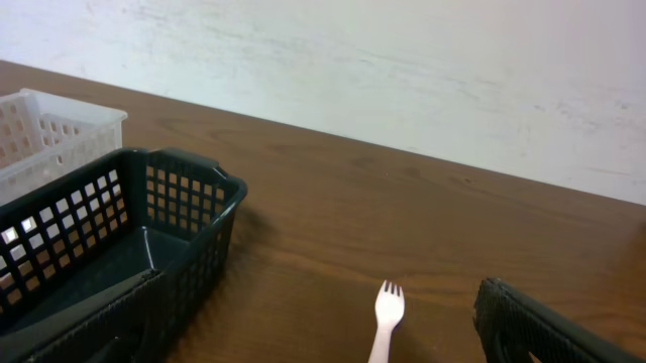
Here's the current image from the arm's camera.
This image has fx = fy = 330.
**Question:** Would a gripper starting at the left edge of the image have more or less risk of hitting the black basket at 192,192 than one at the right edge?
**Answer:** more

**Question:** Turn this picture through a half turn: is the black basket at 192,192 then on the left or right of it?
**Answer:** right

